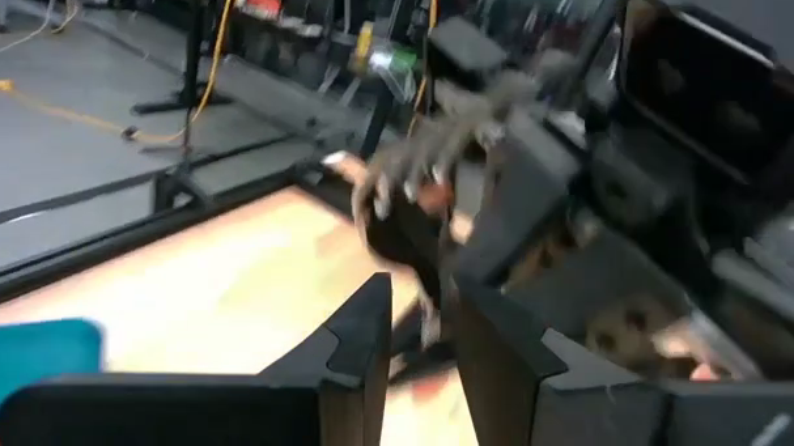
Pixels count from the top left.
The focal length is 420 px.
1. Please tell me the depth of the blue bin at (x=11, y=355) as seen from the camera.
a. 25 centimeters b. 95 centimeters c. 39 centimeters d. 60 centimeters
a. 25 centimeters
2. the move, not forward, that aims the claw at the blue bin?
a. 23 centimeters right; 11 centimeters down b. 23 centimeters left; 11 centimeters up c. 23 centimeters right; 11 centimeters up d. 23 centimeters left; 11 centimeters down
d. 23 centimeters left; 11 centimeters down
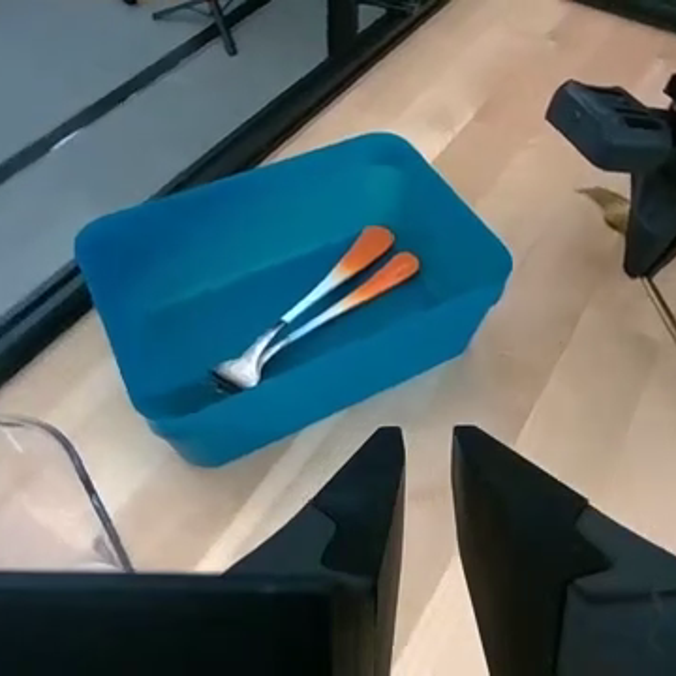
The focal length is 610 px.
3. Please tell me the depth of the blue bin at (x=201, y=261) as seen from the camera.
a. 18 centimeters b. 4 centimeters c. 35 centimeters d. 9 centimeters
c. 35 centimeters
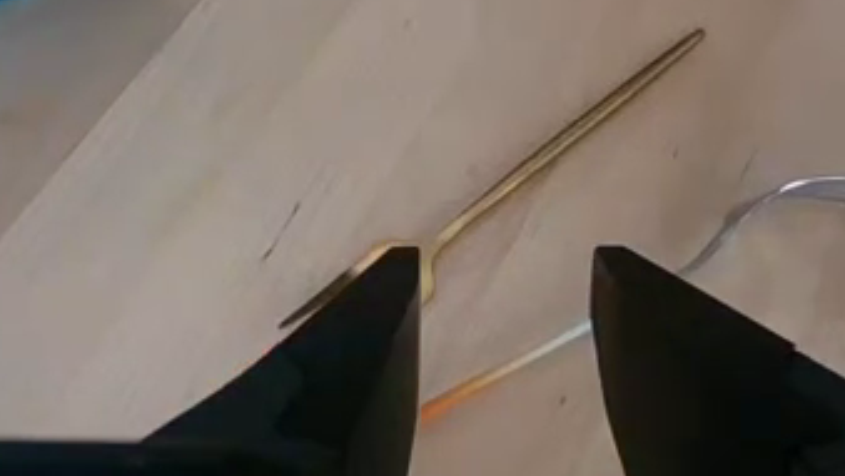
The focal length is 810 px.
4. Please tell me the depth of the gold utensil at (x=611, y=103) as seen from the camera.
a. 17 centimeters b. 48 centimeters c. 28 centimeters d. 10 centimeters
c. 28 centimeters
